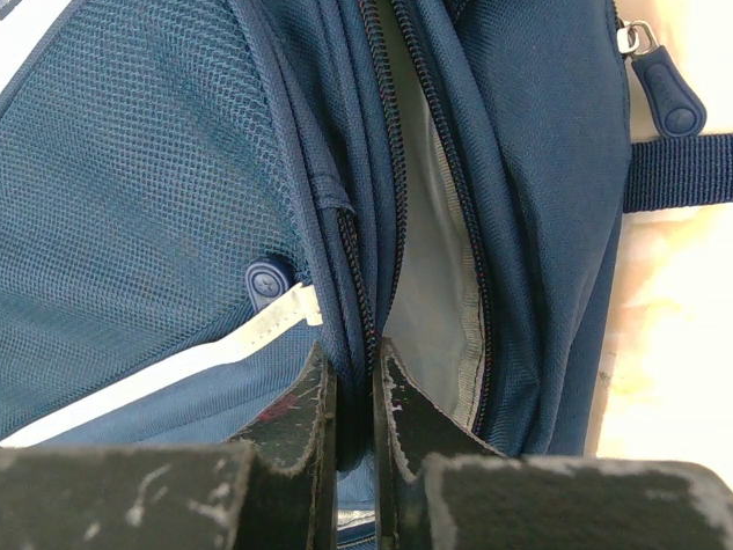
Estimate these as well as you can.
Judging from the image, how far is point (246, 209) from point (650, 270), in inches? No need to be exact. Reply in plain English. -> approx 5 inches
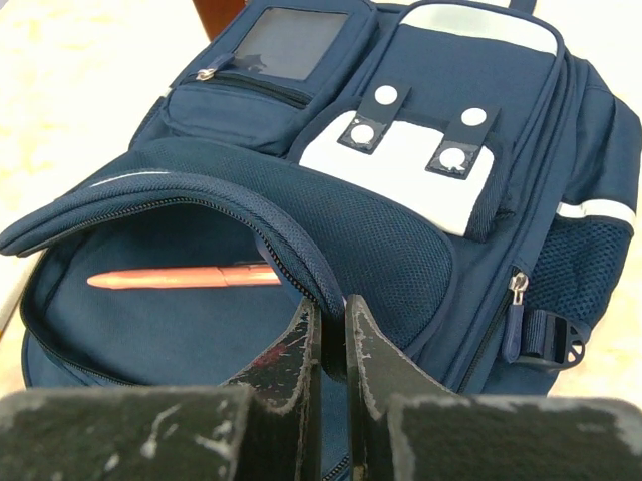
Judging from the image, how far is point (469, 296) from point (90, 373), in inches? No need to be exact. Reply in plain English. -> approx 8 inches
